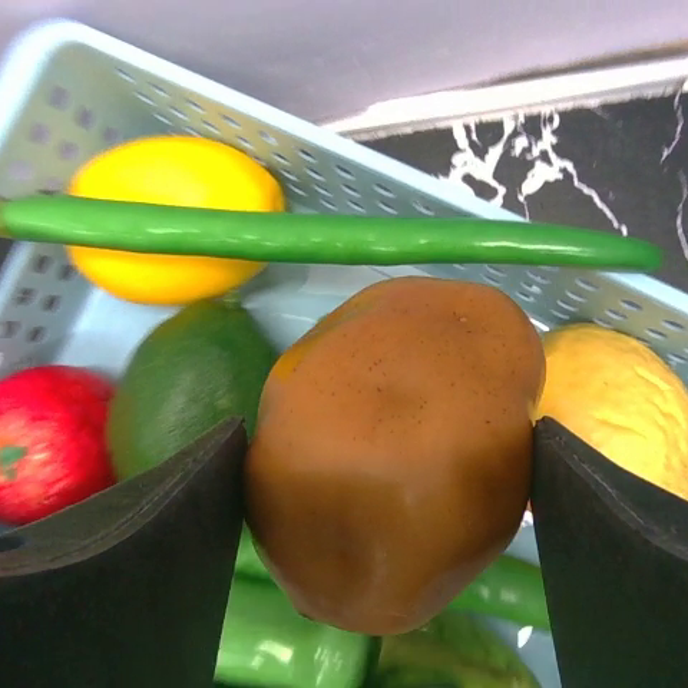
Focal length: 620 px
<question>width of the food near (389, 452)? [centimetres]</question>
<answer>Around 5.8 centimetres across.</answer>
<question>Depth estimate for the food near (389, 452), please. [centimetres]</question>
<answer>Estimated at 11.5 centimetres.</answer>
